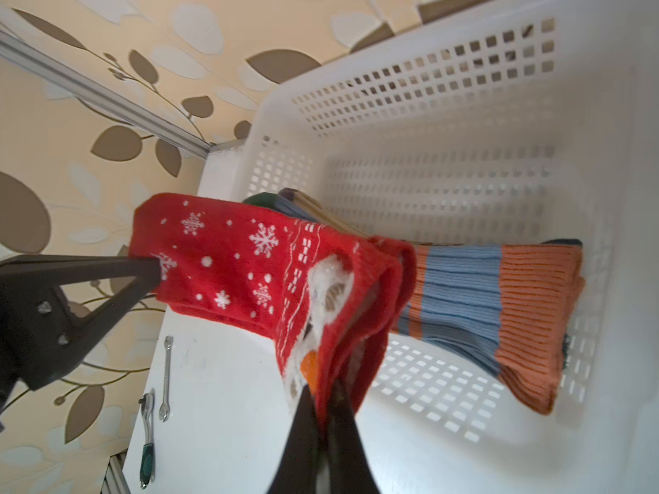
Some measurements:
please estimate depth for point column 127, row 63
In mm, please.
Estimated at 424 millimetres.
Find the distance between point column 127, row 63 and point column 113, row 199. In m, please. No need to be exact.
0.28 metres
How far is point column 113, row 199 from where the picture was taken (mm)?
Depth: 580 millimetres.
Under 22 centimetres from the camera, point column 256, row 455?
no
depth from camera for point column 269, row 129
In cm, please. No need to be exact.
I'd say 34 centimetres.
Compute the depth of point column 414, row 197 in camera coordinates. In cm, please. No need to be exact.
I'd estimate 30 centimetres.
